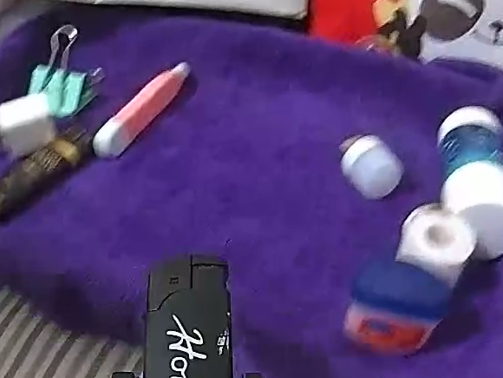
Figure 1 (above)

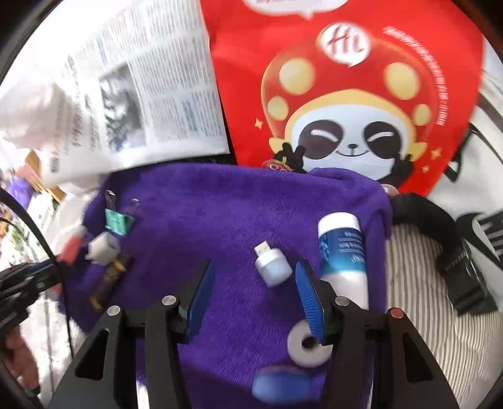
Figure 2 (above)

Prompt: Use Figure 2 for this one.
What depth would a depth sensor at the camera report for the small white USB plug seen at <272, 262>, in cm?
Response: 13.8 cm

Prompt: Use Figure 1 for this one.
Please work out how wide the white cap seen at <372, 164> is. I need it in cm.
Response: 3.2 cm

